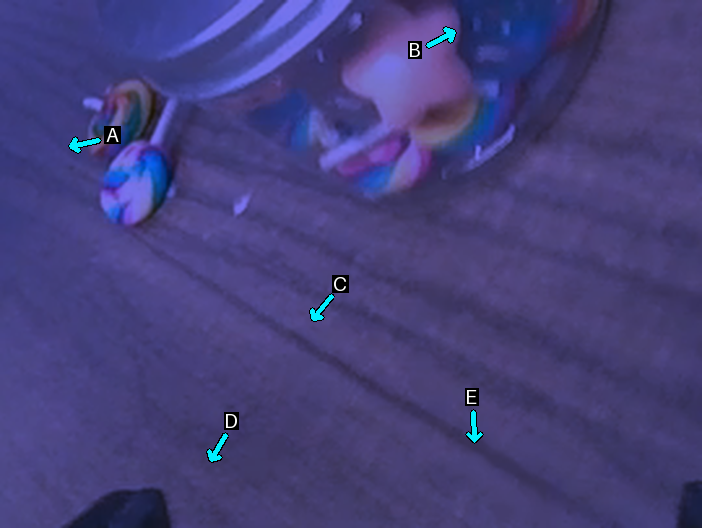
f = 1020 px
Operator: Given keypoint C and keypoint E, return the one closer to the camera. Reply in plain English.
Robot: Out of keypoint C and keypoint E, closest to the camera is keypoint E.
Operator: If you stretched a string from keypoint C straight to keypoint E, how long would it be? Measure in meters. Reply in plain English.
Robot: Keypoint C and keypoint E sit about 0.054 m from each other.
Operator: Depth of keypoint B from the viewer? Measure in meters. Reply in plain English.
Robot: The distance from the camera to keypoint B comes out to 0.172 m.
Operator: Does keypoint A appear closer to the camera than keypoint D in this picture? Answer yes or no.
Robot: No
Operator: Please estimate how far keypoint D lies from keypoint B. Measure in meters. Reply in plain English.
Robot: The distance of keypoint D from keypoint B is about 0.109 m.
